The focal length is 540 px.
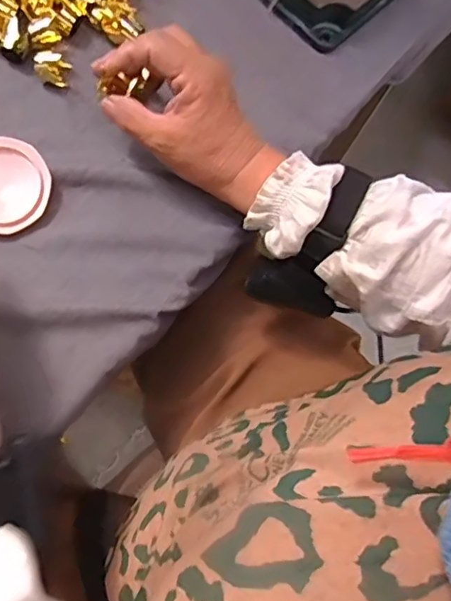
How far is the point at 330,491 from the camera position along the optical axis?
27.4cm

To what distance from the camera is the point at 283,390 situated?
0.51 m

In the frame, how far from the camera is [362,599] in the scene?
213mm

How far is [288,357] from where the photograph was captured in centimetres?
51.2

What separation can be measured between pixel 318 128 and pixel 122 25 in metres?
0.20

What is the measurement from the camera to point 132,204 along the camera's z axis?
0.45m

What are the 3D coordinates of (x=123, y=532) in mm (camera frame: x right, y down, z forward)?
(-82, 186, 408)

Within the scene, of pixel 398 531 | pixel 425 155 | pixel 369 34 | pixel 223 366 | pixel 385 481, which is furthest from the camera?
pixel 425 155

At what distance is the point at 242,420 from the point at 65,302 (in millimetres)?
174

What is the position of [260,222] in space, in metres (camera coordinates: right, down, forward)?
(0.022, -0.057, 0.428)

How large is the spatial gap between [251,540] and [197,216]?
0.917 ft

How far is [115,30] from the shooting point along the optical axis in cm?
49.1

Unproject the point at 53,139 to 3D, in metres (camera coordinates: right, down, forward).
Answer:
(-0.152, -0.138, 0.461)

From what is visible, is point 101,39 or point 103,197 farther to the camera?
point 101,39

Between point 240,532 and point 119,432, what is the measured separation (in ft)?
2.75

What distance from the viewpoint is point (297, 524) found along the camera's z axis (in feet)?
0.83

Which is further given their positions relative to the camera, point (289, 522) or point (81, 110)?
point (81, 110)

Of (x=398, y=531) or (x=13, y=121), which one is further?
(x=13, y=121)

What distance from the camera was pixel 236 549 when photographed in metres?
0.25

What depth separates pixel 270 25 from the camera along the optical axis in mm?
536

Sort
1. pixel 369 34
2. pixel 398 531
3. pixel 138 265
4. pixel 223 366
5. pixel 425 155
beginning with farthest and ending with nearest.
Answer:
pixel 425 155, pixel 369 34, pixel 223 366, pixel 138 265, pixel 398 531

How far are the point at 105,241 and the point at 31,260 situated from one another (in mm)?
62

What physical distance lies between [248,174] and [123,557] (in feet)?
0.99
